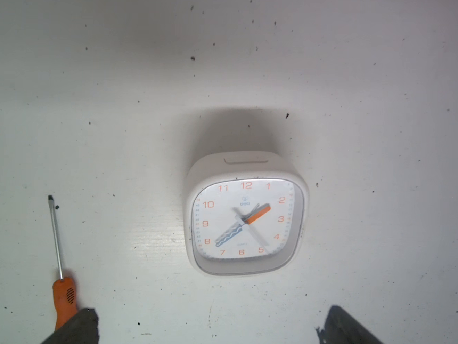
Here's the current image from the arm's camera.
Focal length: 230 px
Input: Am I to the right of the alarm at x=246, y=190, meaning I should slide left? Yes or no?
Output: no
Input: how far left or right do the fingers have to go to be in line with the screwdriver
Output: 13.1cm left
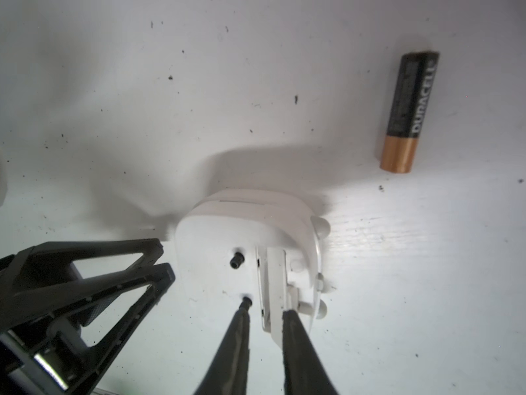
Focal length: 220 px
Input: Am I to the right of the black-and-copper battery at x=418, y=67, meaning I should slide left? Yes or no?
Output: no
